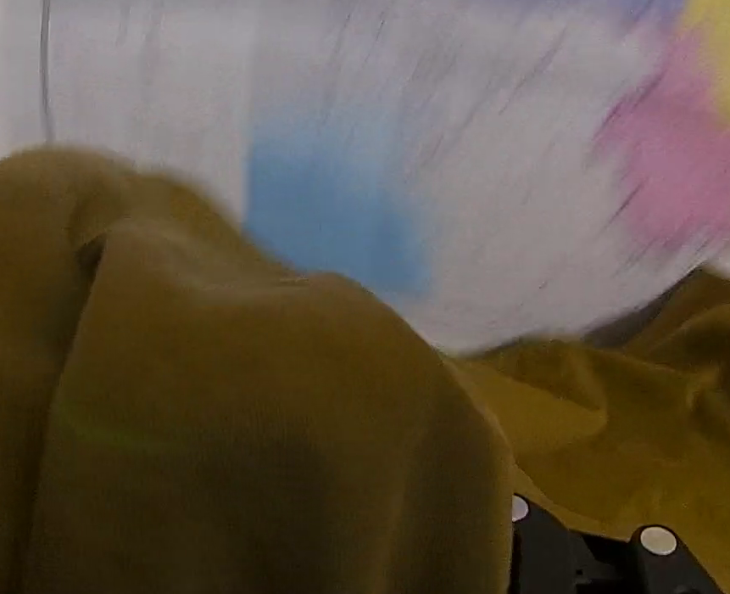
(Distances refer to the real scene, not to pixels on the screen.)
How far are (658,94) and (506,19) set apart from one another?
3.19 inches

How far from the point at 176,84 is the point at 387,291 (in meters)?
0.159

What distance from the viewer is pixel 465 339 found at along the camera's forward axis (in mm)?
296

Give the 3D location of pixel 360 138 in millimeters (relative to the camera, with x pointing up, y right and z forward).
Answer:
(76, -1, 247)

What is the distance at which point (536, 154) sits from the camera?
236 millimetres

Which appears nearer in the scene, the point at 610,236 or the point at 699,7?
the point at 699,7

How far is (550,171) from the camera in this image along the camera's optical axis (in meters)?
0.239

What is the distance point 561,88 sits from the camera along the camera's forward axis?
0.216 metres

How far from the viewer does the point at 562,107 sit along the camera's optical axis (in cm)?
22.1

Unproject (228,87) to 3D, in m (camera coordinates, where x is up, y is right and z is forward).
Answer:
(0.105, -0.066, 0.241)

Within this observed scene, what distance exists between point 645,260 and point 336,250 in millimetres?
170

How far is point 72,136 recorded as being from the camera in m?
0.269

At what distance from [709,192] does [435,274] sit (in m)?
0.158

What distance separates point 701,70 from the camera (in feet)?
0.641

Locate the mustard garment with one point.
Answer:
(209,458)

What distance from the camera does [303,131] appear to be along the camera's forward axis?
0.816 ft
